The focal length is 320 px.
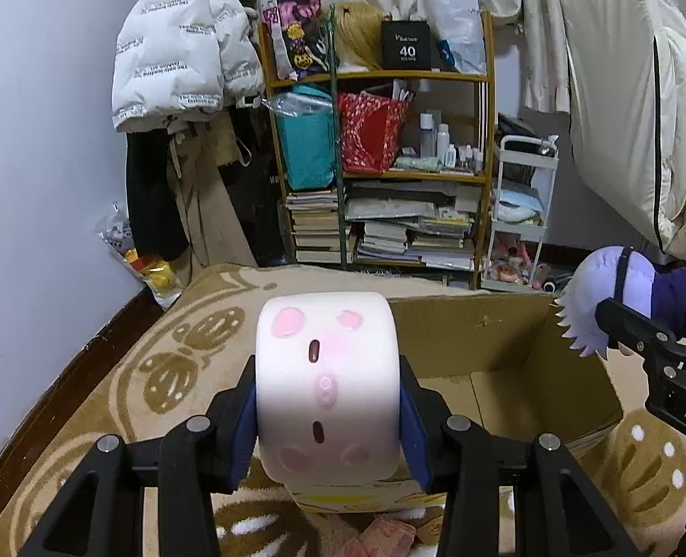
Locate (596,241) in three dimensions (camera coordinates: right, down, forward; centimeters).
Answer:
(115.7, -16.9, 108.3)

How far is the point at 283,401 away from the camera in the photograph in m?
0.089

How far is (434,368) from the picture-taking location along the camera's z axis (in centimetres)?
29.9

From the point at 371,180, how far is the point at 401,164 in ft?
0.375

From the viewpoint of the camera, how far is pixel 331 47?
2.464ft

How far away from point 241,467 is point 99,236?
114.5 centimetres

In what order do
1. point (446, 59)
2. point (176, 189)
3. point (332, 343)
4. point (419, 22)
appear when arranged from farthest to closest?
point (176, 189) → point (446, 59) → point (419, 22) → point (332, 343)

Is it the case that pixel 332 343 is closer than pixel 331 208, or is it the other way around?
pixel 332 343

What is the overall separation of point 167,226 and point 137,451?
99.2 centimetres

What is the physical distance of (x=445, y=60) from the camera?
2.425 ft

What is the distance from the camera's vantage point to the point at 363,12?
2.272 ft

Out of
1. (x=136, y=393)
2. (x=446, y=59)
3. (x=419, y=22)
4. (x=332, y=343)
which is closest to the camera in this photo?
(x=332, y=343)

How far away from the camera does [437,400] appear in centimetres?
8.5

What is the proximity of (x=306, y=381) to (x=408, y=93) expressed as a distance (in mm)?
961

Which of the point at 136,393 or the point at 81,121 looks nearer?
the point at 136,393

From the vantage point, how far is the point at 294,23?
67.5cm

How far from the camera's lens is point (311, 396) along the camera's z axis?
8.9 cm

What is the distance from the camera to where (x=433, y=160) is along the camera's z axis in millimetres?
920

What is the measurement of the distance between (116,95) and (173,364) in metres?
0.641

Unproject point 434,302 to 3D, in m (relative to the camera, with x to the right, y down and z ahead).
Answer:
(0.074, 0.019, 0.250)

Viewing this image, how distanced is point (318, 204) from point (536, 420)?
0.876 metres

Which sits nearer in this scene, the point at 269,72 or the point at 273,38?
the point at 273,38

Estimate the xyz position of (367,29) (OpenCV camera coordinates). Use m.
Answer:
(0.084, -0.732, 0.715)
